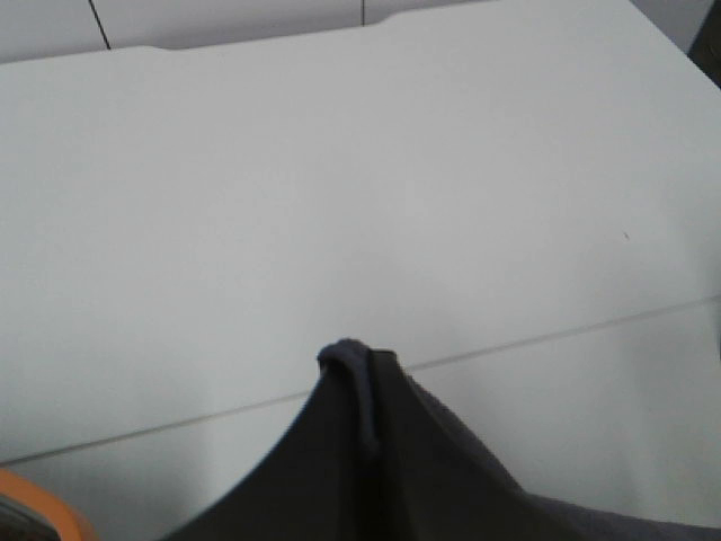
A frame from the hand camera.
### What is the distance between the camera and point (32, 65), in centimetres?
82.8 cm

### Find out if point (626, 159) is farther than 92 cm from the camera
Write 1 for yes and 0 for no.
0

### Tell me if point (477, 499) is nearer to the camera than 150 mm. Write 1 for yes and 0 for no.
1

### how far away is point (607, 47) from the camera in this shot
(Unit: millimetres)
868 mm

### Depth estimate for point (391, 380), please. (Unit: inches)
4.0 in

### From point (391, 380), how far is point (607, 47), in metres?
0.917 m

